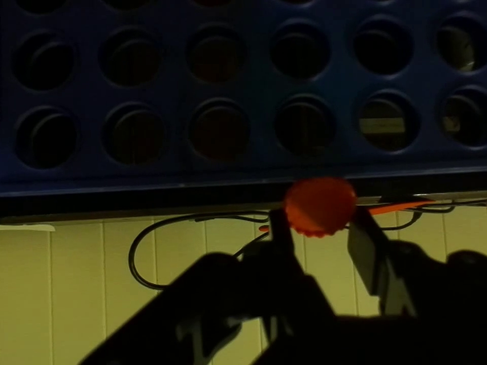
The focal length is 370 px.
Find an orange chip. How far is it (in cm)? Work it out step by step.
Pixel: (319, 203)
Opposite edges: (285, 212), (356, 202)
Size in the image = √((356 − 285)² + (212 − 202)²) = 72 px
Real size ≈ 3.1 cm
Depth = focal length × real size ÷ size in the image = 370 × 3.1 ÷ 72 = 15.9 cm
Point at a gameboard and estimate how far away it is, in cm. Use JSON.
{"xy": [258, 90], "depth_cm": 15.4}
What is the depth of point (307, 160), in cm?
15.3
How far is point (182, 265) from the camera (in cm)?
59.8
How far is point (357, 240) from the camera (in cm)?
15.7
